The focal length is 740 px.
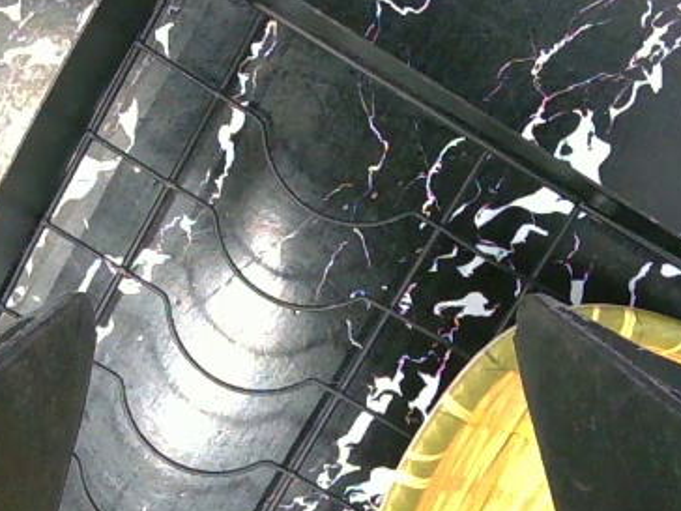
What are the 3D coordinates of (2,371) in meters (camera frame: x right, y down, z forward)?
(-0.048, 0.017, 0.104)

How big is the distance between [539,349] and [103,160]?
19.6 centimetres

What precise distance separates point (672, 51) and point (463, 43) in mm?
77

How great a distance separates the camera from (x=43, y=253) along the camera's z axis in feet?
0.925

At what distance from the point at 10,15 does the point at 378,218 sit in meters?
0.159

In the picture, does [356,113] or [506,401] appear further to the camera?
[356,113]

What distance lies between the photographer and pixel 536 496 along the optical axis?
267 mm

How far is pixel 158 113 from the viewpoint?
10.76 inches

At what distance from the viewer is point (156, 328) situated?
288 millimetres

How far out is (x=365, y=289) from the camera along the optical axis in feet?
0.936

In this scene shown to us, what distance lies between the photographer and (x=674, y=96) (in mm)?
273

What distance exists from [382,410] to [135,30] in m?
0.170

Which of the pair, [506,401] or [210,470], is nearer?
[506,401]

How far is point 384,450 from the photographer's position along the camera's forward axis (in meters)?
0.296

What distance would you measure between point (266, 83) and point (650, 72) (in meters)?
0.142

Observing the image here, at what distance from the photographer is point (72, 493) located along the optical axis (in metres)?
0.300

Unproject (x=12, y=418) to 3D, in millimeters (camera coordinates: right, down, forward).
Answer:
(-48, 24, 107)

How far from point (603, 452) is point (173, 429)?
21.8 centimetres

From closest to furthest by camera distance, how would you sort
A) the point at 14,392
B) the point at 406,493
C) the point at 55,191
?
1. the point at 14,392
2. the point at 406,493
3. the point at 55,191

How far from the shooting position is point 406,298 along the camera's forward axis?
286 millimetres

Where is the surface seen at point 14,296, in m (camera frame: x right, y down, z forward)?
(-0.129, 0.016, 0.286)

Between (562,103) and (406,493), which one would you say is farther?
(562,103)

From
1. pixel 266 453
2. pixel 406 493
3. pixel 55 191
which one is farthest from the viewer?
pixel 266 453
